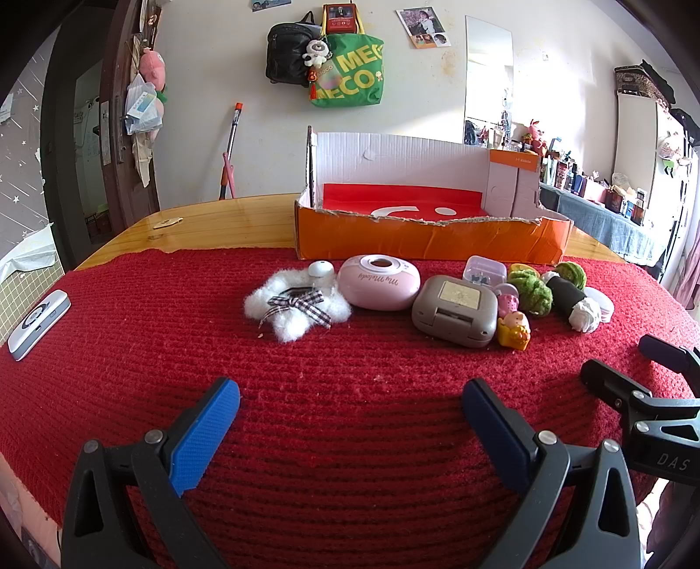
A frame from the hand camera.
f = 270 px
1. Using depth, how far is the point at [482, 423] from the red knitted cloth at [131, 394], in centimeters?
around 16.4 cm
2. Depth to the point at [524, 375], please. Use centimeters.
around 11.9 cm
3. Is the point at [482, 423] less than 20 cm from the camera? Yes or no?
yes
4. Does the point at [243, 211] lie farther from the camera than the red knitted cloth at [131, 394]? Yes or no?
yes
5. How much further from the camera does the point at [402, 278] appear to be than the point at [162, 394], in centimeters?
around 5.0 cm
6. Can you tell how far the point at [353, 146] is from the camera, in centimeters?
around 36.7 cm
